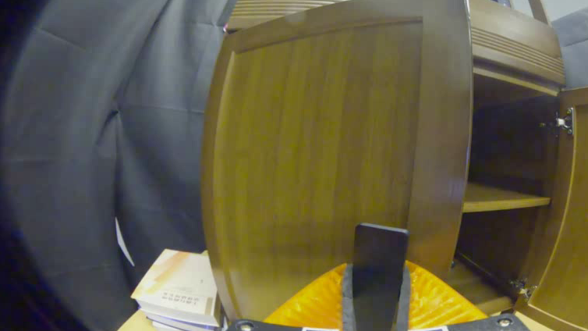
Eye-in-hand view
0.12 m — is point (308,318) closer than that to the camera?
Yes.
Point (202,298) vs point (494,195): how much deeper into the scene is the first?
0.079 m.
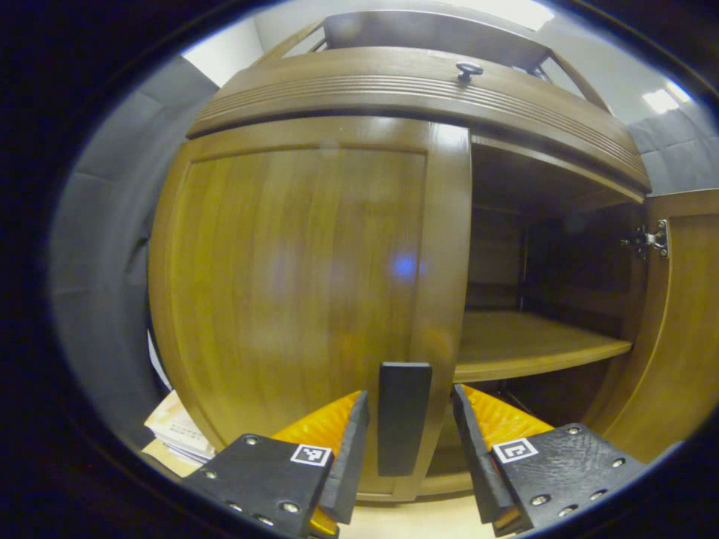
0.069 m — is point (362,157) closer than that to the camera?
No.
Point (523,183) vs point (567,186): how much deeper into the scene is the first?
0.042 m.
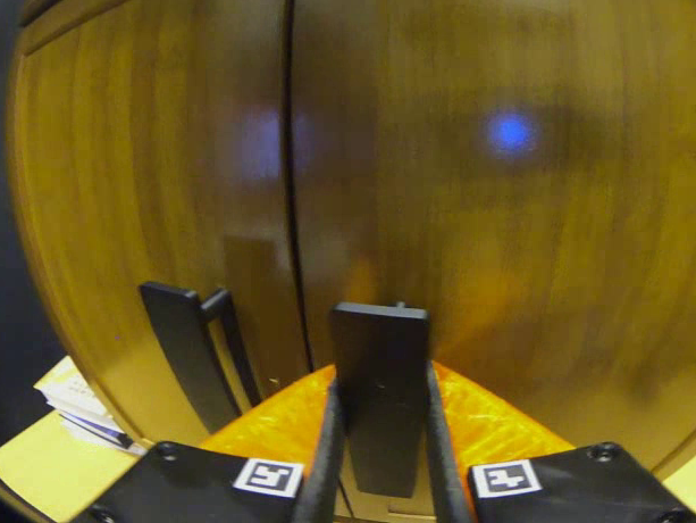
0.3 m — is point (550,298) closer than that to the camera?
Yes.
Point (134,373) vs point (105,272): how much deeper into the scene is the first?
0.052 m.
